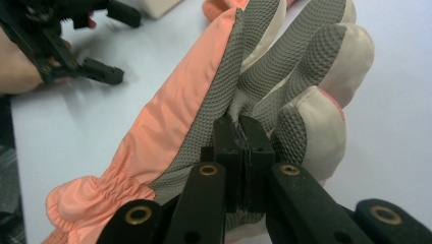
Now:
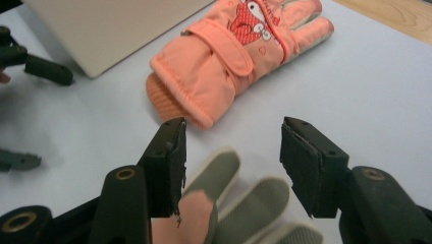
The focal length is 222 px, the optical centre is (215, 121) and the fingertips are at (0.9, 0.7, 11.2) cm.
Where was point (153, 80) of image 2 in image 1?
[208, 2]
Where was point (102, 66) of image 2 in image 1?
[164, 7]
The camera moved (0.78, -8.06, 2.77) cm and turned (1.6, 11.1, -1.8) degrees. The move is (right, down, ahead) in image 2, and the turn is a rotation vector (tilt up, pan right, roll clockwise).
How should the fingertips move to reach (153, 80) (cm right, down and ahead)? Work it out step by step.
In image 1: (208, 2)
Lens distortion: small
With the camera's turn undone = (208, 2) rotated by (-1.6, -11.1, 1.8) degrees = (168, 6)
Shift in y = 6 − 80 = -74 px
Pixels from centre = 6 − 121 = -115 px
Depth = (focal length × move down − pixels from centre × move ahead) ÷ shift = (222 × (-8.06) − (-115) × 2.77) ÷ (-74) = (-1789.32 − (-318.55)) ÷ (-74) = -1470.77 ÷ (-74) = 19.9 cm
Right of the camera = (x − centre x) × depth ÷ focal length = (153 − 215) × 19.9 ÷ 222 = -5.6 cm
Down from the camera = (y − centre y) × depth ÷ focal length = (80 − 121) × 19.9 ÷ 222 = -3.7 cm
Offset = (right, down, depth) − fingertips = (-5.6, -3.7, 19.9) − (0.9, 0.7, 11.2) = (-6.5, -4.4, 8.7) cm
Between the fingers? no
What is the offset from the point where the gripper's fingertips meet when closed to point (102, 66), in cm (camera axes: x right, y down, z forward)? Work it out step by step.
In image 1: (164, 7)
Lens distortion: small
With the camera's turn undone = (164, 7) rotated by (-1.6, -11.1, 1.8) degrees = (121, 5)
Shift in y = 5 − 66 = -61 px
Pixels from centre = 5 − 121 = -116 px
Depth = (focal length × move down − pixels from centre × move ahead) ÷ shift = (222 × (-8.06) − (-116) × 2.77) ÷ (-61) = (-1789.32 − (-321.32)) ÷ (-61) = -1468 ÷ (-61) = 24.1 cm
Right of the camera = (x − centre x) × depth ÷ focal length = (102 − 215) × 24.1 ÷ 222 = -12.3 cm
Down from the camera = (y − centre y) × depth ÷ focal length = (66 − 121) × 24.1 ÷ 222 = -6.0 cm
Offset = (right, down, depth) − fingertips = (-12.3, -6.0, 24.1) − (0.9, 0.7, 11.2) = (-13.2, -6.7, 12.9) cm
Between the fingers? no
